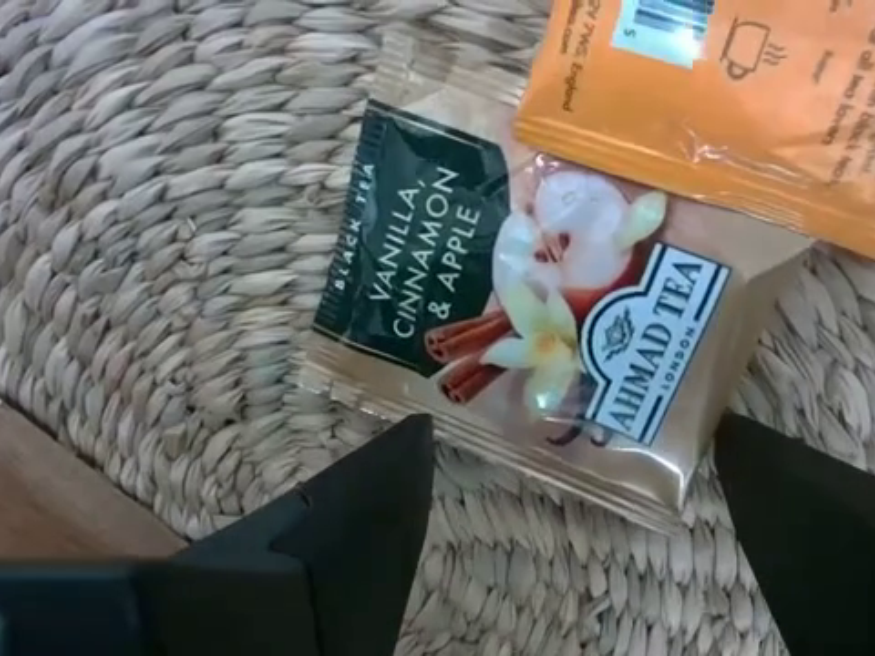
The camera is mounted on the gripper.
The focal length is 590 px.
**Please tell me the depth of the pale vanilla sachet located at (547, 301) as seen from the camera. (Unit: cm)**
It's about 9.9 cm away.

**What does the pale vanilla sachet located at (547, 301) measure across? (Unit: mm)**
Roughly 74 mm.

